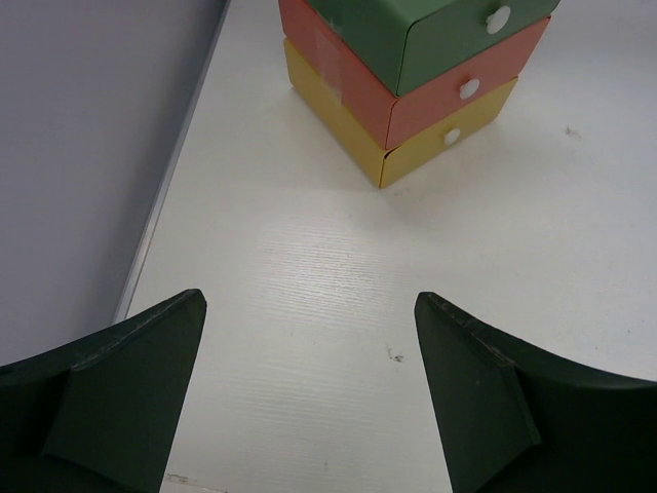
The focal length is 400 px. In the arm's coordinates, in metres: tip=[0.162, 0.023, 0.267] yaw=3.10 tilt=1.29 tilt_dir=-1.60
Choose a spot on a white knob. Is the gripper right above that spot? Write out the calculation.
White knob: pixel (496, 23)
Spot straight below the gripper: (327, 376)
Gap right in the image ≈ 0.135 m
Gap up in the image ≈ 0.241 m
Image right, in the arm's axes = (cos(yaw), sin(yaw)) = (cos(3.10), sin(3.10)) = (-0.999, 0.042)
Image up, in the arm's axes = (-sin(yaw), cos(yaw)) = (-0.042, -0.999)
Move = gap right · image right + gap up · image up = 0.135 · (-0.999, 0.042) + 0.241 · (-0.042, -0.999) = (-0.145, -0.235) m
Target = tip + move = (0.162, 0.023) + (-0.145, -0.235) = (0.017, -0.212) m
Length of the move = √((-0.145)² + (-0.235)²) = 0.276 m
Lined up (within 0.02 m)? 0.276 ≥ 0.02, so no
